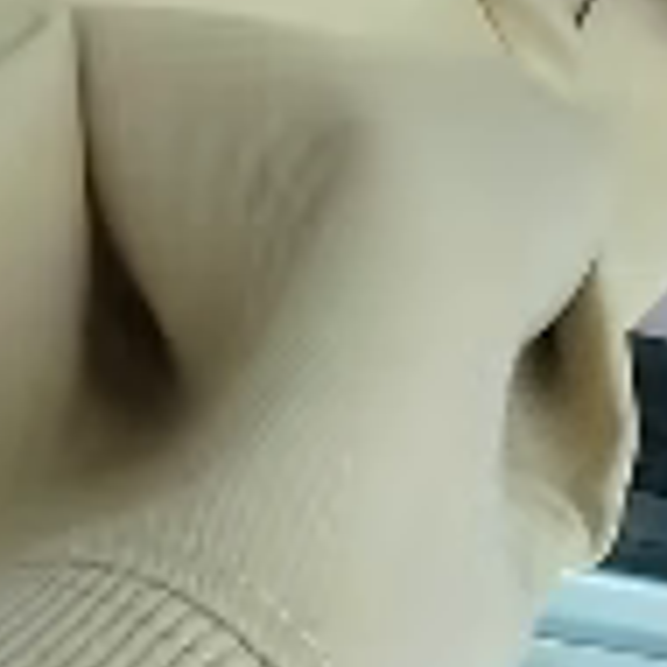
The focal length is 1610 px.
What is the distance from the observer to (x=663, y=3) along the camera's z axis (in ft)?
1.158

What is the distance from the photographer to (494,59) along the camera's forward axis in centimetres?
34.7

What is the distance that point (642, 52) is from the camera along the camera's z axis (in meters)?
0.359

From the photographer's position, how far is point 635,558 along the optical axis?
41.7 cm

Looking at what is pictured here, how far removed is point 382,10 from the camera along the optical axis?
342 mm

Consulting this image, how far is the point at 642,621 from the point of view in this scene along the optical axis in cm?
42.4

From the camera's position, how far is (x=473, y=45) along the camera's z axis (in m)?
0.346

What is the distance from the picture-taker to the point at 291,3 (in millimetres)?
335
